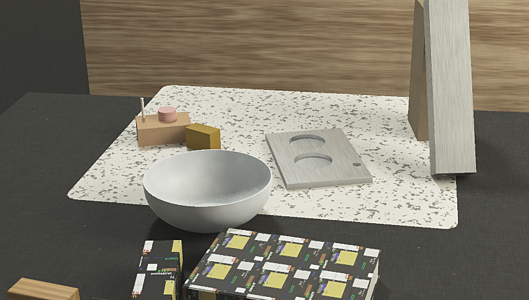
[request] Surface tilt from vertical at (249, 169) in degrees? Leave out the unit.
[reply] 14
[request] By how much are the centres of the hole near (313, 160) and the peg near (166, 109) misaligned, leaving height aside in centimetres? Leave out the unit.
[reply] 23.3
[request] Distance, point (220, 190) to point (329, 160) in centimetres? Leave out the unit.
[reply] 17.3
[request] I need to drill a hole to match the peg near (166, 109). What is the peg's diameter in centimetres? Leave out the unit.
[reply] 2.6
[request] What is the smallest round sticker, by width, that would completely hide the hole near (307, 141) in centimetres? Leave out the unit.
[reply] 5.1
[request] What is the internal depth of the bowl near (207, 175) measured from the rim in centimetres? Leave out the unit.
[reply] 5.4
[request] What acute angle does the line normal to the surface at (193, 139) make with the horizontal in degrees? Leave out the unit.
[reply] 0
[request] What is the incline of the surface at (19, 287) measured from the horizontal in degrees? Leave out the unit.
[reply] 0
